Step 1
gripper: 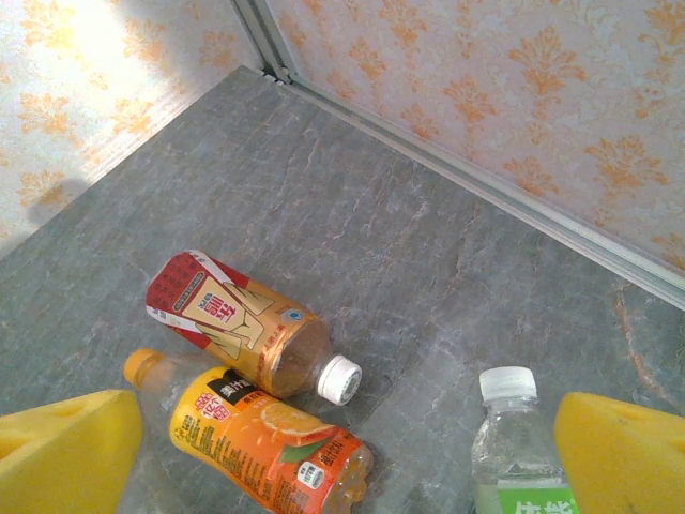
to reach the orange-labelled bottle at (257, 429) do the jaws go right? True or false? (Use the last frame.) False
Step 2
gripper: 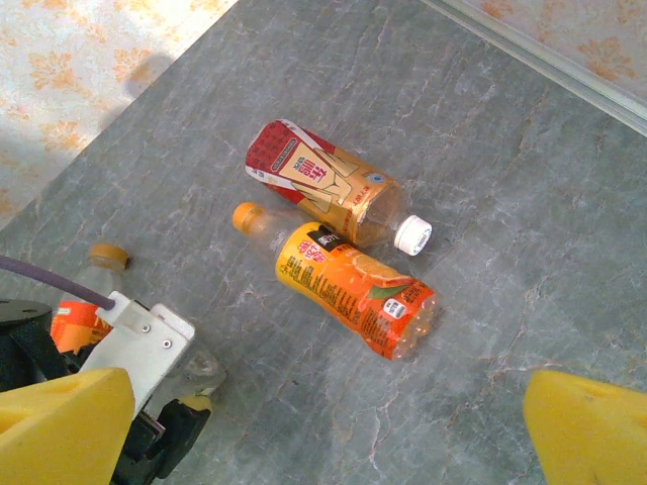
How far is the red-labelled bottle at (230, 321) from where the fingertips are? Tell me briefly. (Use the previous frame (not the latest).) 22.1 cm in a straight line.
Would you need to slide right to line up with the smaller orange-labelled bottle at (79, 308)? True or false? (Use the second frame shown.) False
